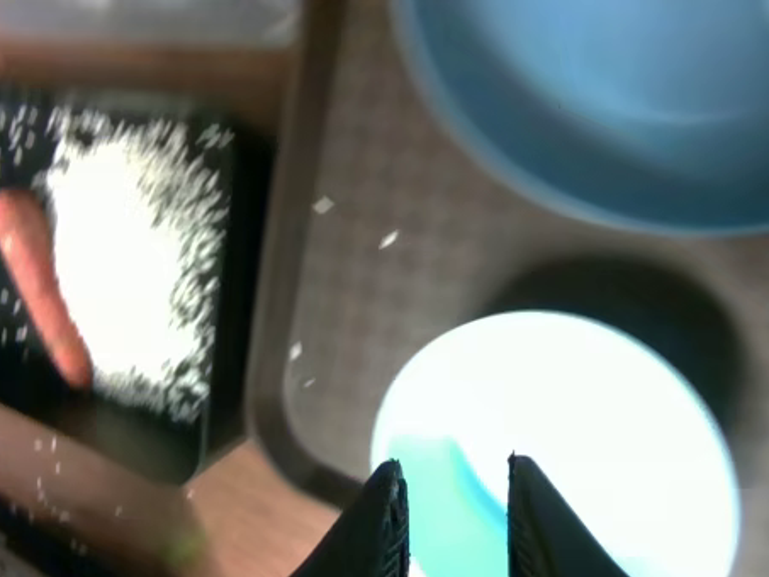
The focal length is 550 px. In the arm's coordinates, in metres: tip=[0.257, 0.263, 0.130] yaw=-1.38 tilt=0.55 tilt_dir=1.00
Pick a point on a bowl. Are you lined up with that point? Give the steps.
Bowl: at (538, 384)
Going straight down, the gripper lands at: (583, 375)
Offset right in the picture: about -0.018 m
Offset up in the picture: about -0.005 m
Picture right, in the arm's axes = (cos(yaw), sin(yaw)) = (cos(-1.38), sin(-1.38)) = (0.190, -0.982)
Picture up, in the arm's axes = (-sin(yaw), cos(yaw)) = (0.982, 0.190)
Move = offset right * picture right + offset up * picture up = -0.018 * (0.190, -0.982) + (-0.005) * (0.982, 0.190) = (-0.008, 0.017) m
Target = tip + move = (0.257, 0.263) + (-0.008, 0.017) = (0.249, 0.280) m
Length of the move = sqrt((-0.008)^2 + 0.017^2) = 0.019 m
Lined up (within 0.02 m)? 0.019 < 0.02, so yes
